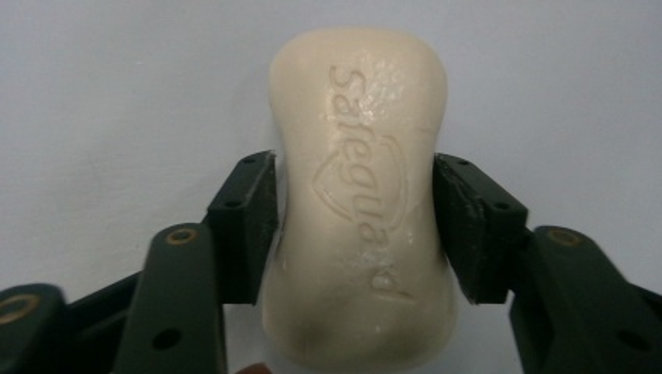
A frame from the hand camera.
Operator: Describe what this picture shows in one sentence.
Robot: A cream-coloured bar of Safeguard soap sits between the two dark jaws of a gripper, above a plain pale surface.
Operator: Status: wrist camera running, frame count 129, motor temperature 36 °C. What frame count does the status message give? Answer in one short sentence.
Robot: The frame count is 129.
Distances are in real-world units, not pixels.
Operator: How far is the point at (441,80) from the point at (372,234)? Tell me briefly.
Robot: Around 4.4 centimeters, point to point.
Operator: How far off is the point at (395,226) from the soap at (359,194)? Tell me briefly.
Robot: 1.1 centimeters or so.
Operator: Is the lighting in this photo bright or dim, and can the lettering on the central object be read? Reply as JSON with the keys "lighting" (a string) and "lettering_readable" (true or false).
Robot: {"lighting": "dim", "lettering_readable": true}
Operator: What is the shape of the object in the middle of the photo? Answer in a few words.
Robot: Rounded, with a narrower waist
